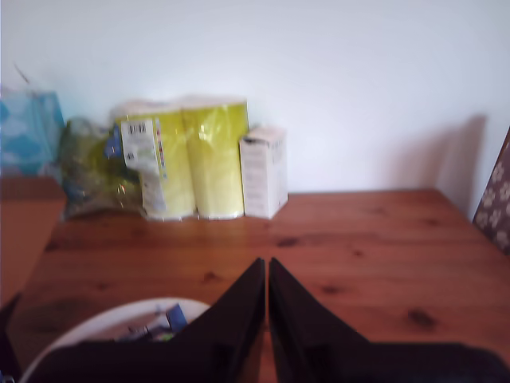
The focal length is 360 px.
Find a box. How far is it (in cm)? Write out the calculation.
Position in the image: (263, 147)
Edges: (262, 127), (265, 217)
Apparent span = √((265 - 262)² + (217 - 127)²) = 90 px
Physical span ≈ 16.8 cm
Distance from the camera = focal length · physical span / apparent span = 360 · 16.8 / 90 = 67.2 cm
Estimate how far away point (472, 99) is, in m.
0.681
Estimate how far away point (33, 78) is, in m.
0.717
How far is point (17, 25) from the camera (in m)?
0.680
